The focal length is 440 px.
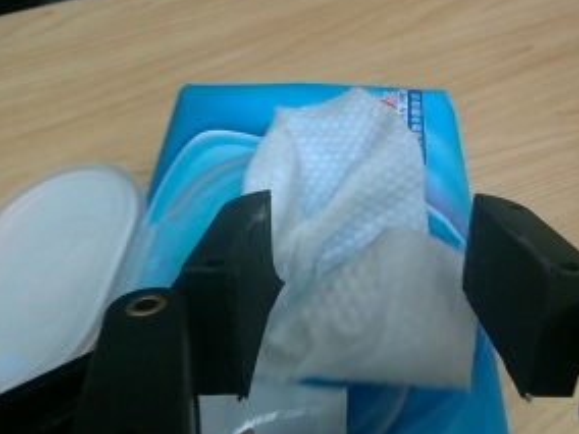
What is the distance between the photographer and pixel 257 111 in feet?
0.570

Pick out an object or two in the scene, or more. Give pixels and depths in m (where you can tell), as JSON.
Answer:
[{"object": "blue wipe pack", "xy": [194, 143], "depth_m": 0.164}, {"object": "white wet wipe", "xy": [357, 245]}]

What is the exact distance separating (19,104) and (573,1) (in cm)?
38.6

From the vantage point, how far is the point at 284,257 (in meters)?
0.116

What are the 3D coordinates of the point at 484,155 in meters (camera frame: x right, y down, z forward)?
(0.107, -0.034, 0.234)

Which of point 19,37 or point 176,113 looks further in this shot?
point 19,37

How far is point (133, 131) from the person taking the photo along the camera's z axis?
27.0 cm

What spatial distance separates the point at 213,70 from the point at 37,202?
0.165m

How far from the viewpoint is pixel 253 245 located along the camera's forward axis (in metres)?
0.086

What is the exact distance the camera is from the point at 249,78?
28.6 cm

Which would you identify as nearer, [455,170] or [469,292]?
[469,292]

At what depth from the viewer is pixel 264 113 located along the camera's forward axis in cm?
17.3

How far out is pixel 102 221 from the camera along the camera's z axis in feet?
0.488

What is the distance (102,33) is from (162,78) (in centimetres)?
7.3

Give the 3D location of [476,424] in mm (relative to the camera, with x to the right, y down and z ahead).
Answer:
(47, 53, 108)

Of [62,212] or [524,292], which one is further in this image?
[62,212]

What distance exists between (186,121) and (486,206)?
0.121m

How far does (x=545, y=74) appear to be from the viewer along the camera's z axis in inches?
10.38
